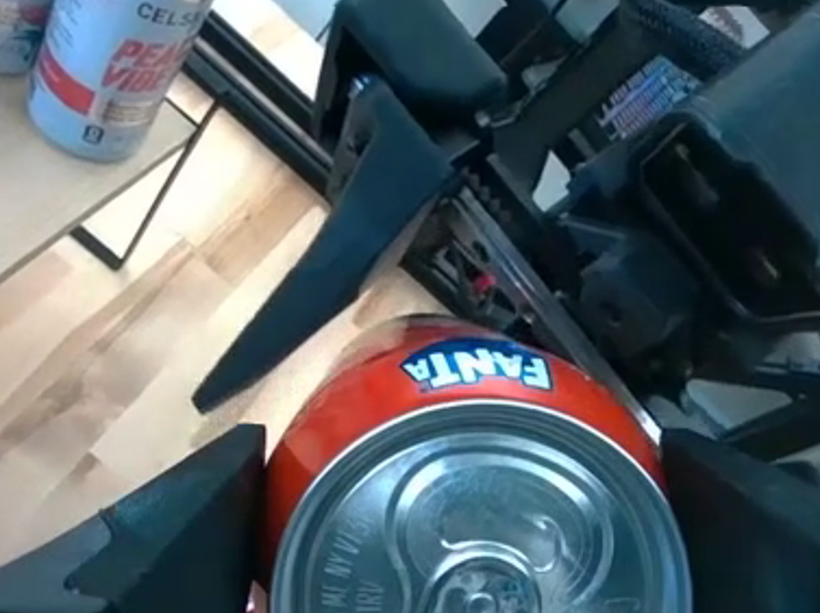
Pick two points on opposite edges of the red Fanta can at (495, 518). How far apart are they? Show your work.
Actual size ≈ 5.2 cm
Edges: (268, 518), (673, 518)
Apparent size = 673 - 268 = 405 px
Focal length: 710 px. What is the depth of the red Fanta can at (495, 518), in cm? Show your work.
Depth = focal length × actual size / apparent size = 710 × 5.2 / 405 = 9.1 cm
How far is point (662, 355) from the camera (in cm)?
16.5
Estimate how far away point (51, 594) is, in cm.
5.8
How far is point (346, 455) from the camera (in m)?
0.087
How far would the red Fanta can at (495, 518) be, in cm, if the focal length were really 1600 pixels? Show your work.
Depth = focal length × actual size / apparent size = 1600 × 5.2 / 405 = 20.5 cm
